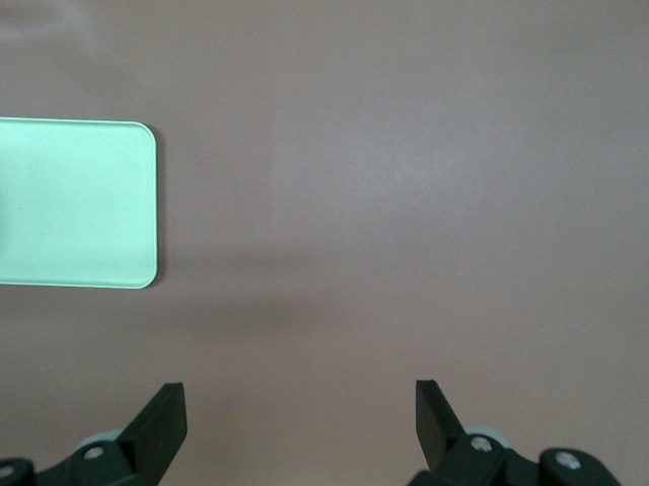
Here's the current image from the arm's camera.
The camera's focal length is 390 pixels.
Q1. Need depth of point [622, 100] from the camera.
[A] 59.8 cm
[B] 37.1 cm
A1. A

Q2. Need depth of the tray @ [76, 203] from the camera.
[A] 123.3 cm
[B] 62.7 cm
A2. B

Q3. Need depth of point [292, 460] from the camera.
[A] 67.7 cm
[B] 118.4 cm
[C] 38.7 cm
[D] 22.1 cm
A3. A

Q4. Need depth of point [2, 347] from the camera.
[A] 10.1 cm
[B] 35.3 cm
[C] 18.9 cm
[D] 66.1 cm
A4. D

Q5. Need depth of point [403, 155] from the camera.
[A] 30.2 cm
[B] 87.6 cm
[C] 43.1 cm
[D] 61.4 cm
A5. D

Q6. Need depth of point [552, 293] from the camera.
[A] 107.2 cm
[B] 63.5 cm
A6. B

